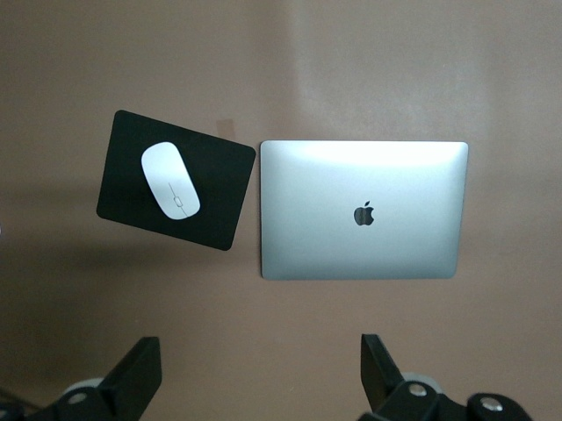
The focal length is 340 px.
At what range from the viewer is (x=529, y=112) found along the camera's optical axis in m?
0.491

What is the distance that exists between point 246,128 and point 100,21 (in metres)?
0.240

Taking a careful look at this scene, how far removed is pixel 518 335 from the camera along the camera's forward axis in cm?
56.2

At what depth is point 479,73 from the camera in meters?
0.479

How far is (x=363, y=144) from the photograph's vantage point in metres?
0.489

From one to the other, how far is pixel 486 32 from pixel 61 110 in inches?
23.82

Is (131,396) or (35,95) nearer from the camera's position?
(131,396)

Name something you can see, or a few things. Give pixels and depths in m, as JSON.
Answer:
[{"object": "laptop", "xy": [361, 210], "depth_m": 0.507}]

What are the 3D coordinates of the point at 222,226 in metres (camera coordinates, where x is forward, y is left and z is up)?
(0.514, 0.092, -0.019)

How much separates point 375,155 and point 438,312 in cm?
27.9

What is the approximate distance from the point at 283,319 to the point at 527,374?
43.1 centimetres

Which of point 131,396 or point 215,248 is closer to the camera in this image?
point 131,396

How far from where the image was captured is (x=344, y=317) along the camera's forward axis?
0.548 meters

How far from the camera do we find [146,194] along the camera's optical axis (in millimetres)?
501

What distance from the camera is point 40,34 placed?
456 mm

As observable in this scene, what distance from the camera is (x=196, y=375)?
0.563 meters

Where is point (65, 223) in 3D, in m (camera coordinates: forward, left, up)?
(0.507, 0.328, -0.014)

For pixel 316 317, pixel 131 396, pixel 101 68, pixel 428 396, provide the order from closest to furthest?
pixel 428 396, pixel 131 396, pixel 101 68, pixel 316 317
